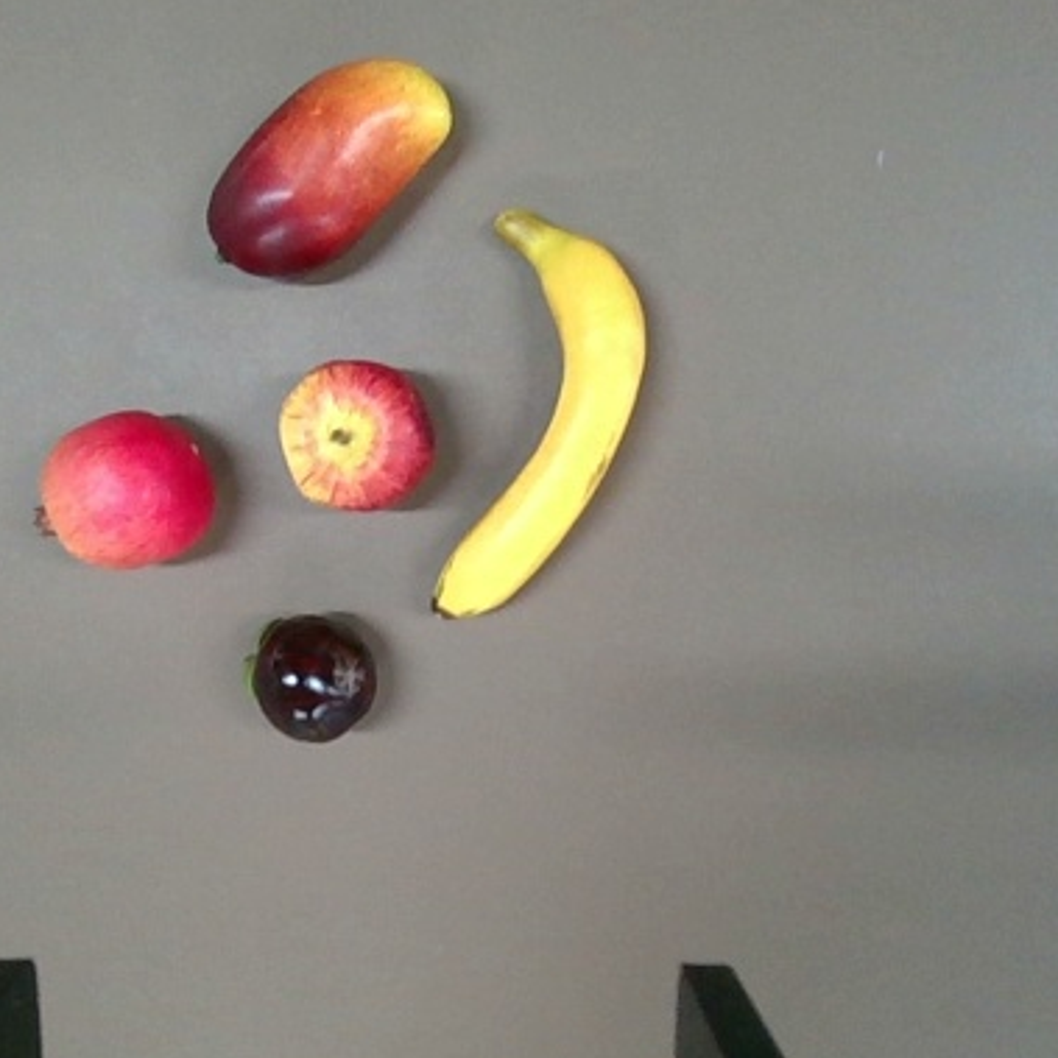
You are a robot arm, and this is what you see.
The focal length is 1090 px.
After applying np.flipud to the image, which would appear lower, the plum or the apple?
the apple
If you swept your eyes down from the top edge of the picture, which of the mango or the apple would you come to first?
the mango
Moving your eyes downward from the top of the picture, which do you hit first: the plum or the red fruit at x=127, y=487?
the red fruit
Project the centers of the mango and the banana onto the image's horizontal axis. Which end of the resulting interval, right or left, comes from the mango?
left
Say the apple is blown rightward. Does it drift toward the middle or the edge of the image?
the middle
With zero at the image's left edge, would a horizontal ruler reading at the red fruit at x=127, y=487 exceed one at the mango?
no
